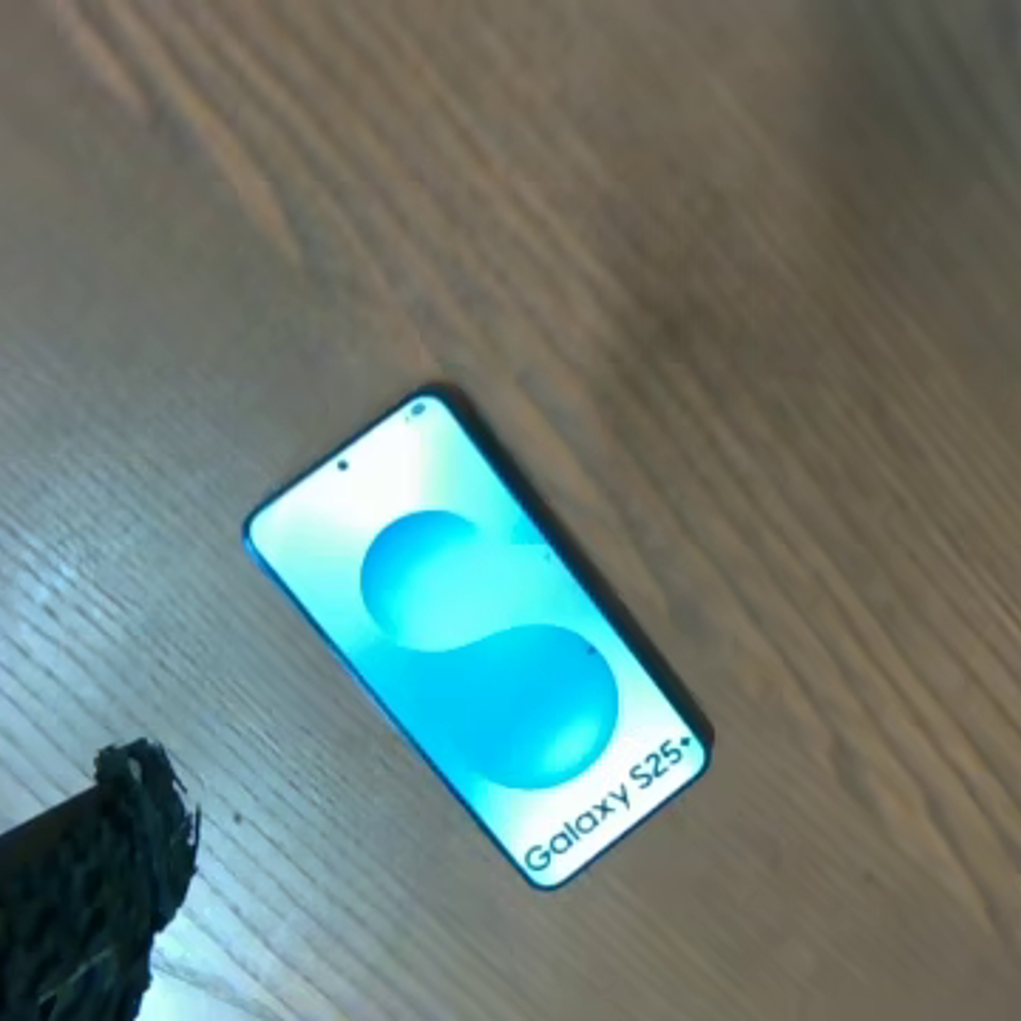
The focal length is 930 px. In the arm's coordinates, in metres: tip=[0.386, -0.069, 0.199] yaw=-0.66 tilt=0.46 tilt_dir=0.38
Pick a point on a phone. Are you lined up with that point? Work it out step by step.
Phone: pixel (415, 548)
Going straight down, the gripper lands at: (454, 578)
Gap right in the picture ≈ -0.012 m
Gap up in the picture ≈ 0.009 m
Picture right, in the arm's axes = (cos(yaw), sin(yaw)) = (cos(-0.66), sin(-0.66)) = (0.790, -0.613)
Picture up, in the arm's axes = (-sin(yaw), cos(yaw)) = (0.613, 0.790)
Move = gap right × picture right + gap up × picture up = -0.012 × (0.790, -0.613) + 0.009 × (0.613, 0.790) = (-0.004, 0.014) m
New position = tip + move = (0.386, -0.069) + (-0.004, 0.014) = (0.382, -0.055) m
Distance to move = √((-0.004)² + 0.014²) = 0.015 m
Lined up (within 0.02 m)? 0.015 < 0.02, so yes
